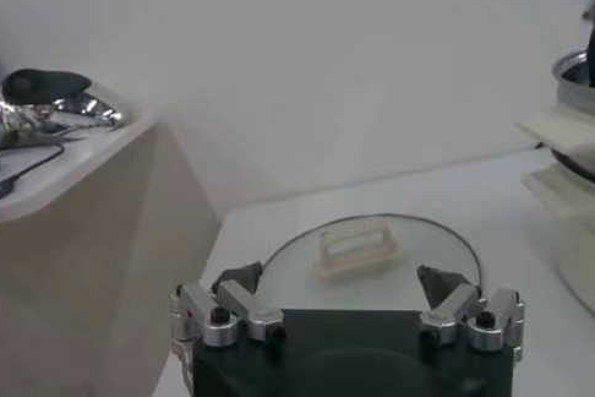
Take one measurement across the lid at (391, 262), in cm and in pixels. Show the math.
True size ≈ 27.6 cm
Edge pixels: (267, 262), (478, 262)
Size in pixels = 478 − 267 = 211 px
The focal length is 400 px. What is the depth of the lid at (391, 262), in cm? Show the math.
Depth = focal length × true size / size in pixels = 400 × 27.6 / 211 = 52.3 cm
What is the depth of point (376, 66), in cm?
66.0
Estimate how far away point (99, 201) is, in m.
0.74
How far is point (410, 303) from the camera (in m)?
0.44
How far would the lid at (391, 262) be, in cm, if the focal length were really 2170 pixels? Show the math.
Depth = focal length × true size / size in pixels = 2170 × 27.6 / 211 = 283.8 cm
